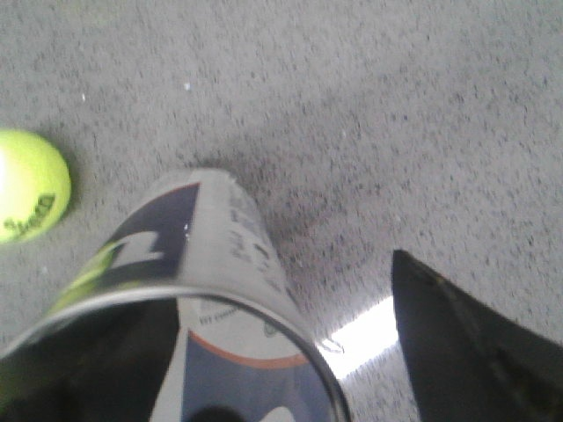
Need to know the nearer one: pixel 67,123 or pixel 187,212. Pixel 187,212
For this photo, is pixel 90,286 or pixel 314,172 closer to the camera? Pixel 90,286
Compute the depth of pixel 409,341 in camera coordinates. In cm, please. Roughly 10.9 cm
